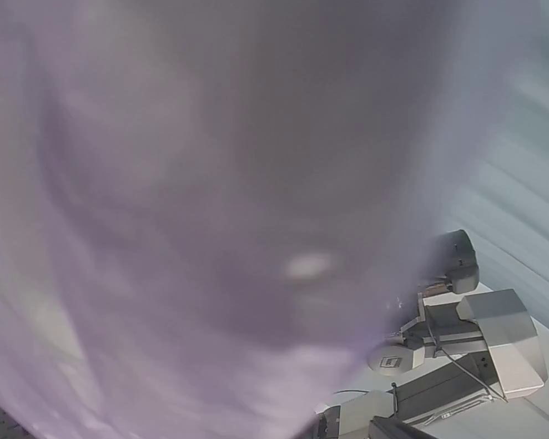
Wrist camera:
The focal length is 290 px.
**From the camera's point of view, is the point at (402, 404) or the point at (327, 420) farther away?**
The point at (327, 420)

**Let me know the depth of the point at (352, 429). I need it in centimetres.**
Approximately 35.6 cm

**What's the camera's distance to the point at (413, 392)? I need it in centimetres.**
Approximately 34.8 cm

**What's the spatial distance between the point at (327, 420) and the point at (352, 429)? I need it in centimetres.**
Approximately 5.2 cm

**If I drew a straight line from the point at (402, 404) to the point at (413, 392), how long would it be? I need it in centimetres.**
Approximately 2.5 cm

